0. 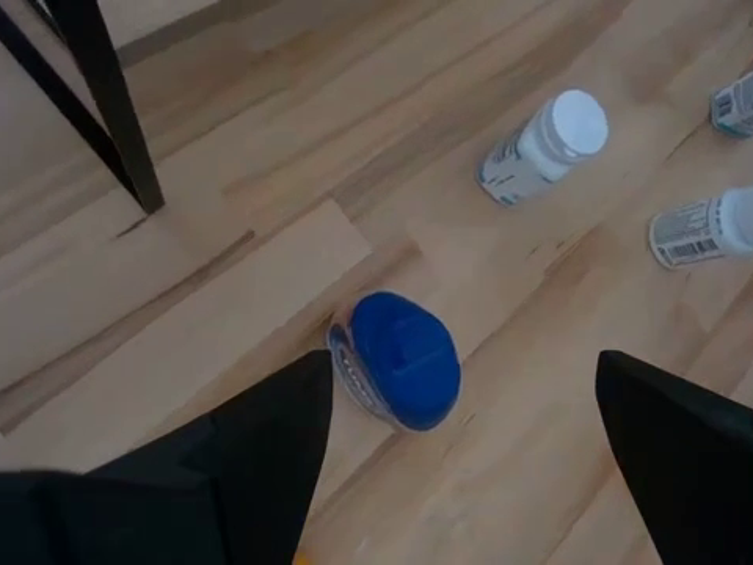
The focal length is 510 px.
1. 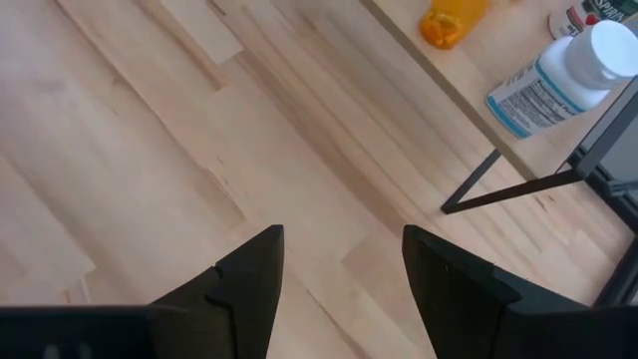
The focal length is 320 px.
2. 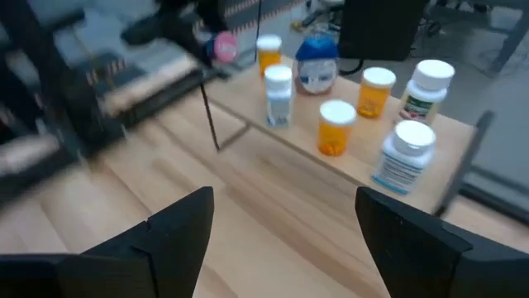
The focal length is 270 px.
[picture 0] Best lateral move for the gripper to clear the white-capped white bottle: left.
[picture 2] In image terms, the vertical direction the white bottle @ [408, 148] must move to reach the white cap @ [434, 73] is up.
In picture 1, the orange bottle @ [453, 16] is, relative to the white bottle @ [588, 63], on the left.
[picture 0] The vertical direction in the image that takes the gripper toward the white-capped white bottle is up.
